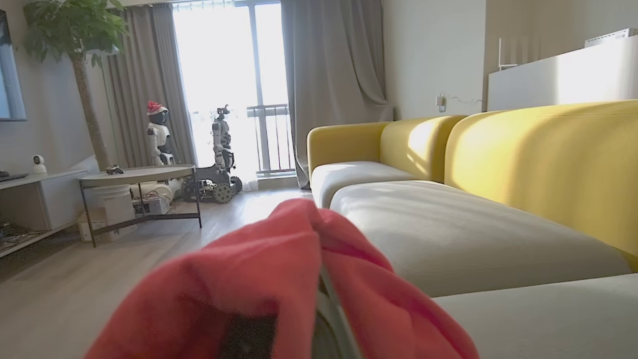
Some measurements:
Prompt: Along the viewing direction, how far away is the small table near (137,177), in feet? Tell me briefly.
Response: Around 7.0 ft.

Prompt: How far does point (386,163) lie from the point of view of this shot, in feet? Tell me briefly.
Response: It's about 9.1 ft away.

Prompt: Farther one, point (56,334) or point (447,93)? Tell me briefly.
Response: My answer is point (447,93).

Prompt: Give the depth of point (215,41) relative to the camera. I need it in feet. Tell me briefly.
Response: Depth: 12.7 ft.

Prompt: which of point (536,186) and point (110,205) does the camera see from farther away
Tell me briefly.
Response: That would be point (110,205).

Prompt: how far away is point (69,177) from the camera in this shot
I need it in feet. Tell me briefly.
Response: About 7.0 ft from the camera.

